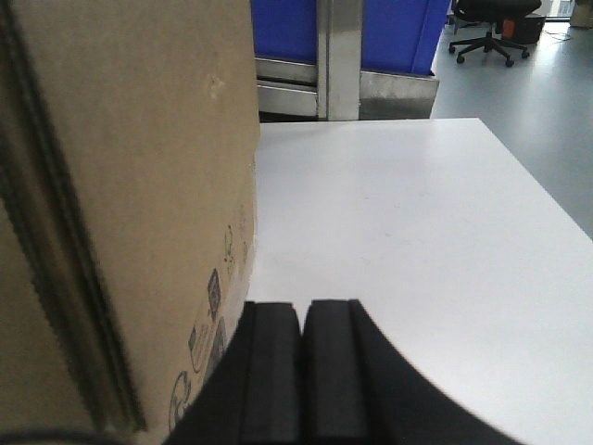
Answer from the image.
Between the silver upright post located at column 338, row 56 and point column 568, row 251, which is further from where the shot was taken?
That would be the silver upright post located at column 338, row 56.
Between point column 159, row 240 and point column 319, row 214, which is further from where the shot was taken?
That would be point column 319, row 214.
Between point column 299, row 286 and point column 490, row 196, which is further from where the shot was taken?
That would be point column 490, row 196.
Between point column 517, row 360 and point column 488, row 227, which is further from where the shot was taken?
That would be point column 488, row 227.
Next, the distance between point column 159, row 240 and the silver upright post located at column 338, row 56. A rough figure will do.
About 564 mm.
How much distance lies between point column 299, row 286 and point column 517, row 360, point to point? A rough figure will do.
It comes to 168 mm.
Estimate how far point column 490, row 196 lies from point column 568, row 251 in the physical scene. A rough figure will do.
Around 105 mm, point to point.
